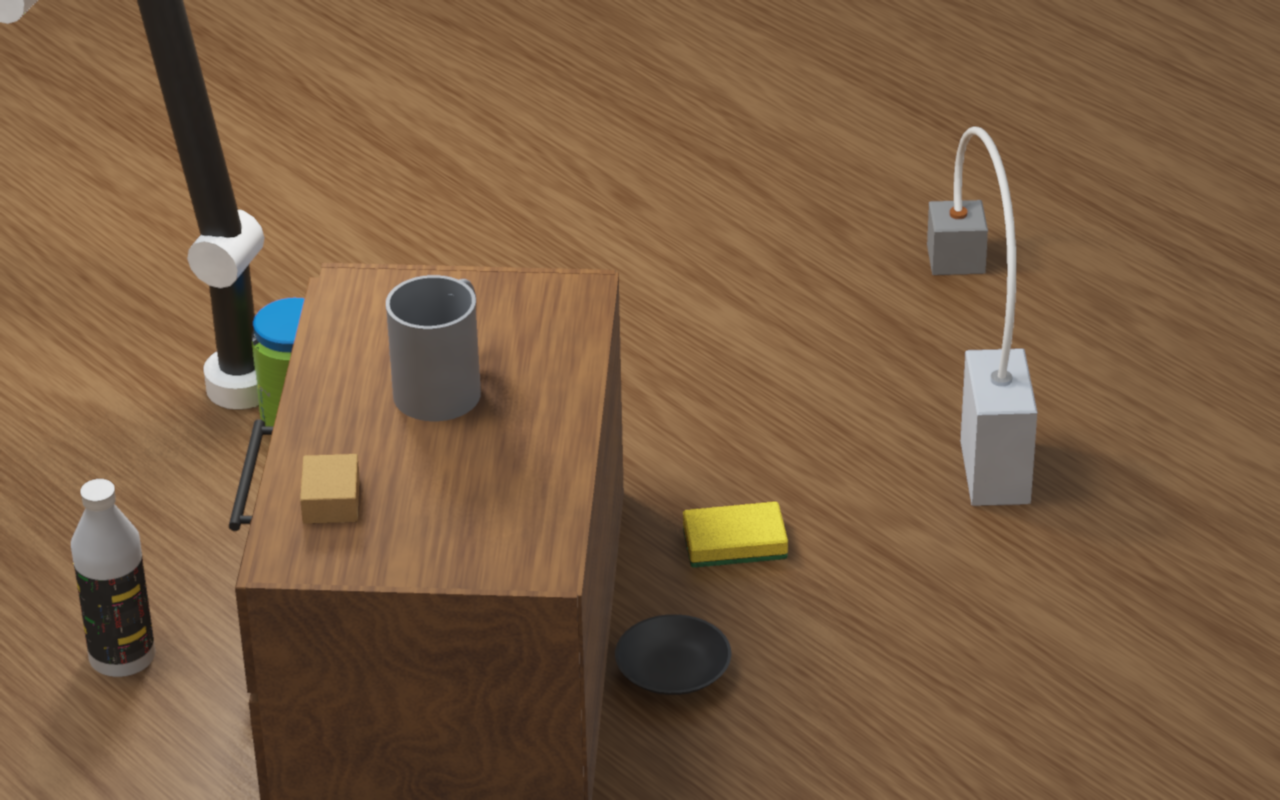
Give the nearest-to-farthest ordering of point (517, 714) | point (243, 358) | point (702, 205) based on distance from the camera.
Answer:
point (517, 714), point (243, 358), point (702, 205)

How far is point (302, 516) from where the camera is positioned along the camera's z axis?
2.857m

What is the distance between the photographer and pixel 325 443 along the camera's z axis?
116.14 inches

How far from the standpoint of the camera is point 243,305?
3371mm

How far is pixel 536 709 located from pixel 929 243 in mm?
963

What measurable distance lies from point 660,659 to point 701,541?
15.3cm

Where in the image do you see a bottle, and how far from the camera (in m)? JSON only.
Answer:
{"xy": [111, 585], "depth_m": 3.045}

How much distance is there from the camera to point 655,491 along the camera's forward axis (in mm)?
3318

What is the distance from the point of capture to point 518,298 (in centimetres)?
311.8

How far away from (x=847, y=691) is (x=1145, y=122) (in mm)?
1033

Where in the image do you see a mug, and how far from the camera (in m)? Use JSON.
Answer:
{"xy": [434, 347], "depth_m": 2.922}

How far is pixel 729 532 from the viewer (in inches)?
127.11

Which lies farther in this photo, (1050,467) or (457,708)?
(1050,467)

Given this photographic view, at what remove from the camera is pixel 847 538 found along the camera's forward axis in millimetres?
3256

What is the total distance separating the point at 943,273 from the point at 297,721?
103.5 centimetres

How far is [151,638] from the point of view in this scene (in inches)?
122.83

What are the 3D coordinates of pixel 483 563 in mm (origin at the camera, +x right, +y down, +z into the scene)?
(-133, 139, 2818)

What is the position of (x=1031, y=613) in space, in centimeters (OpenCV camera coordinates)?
(37.4, 20.4, 316.5)

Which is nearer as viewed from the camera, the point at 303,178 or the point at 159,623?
the point at 159,623
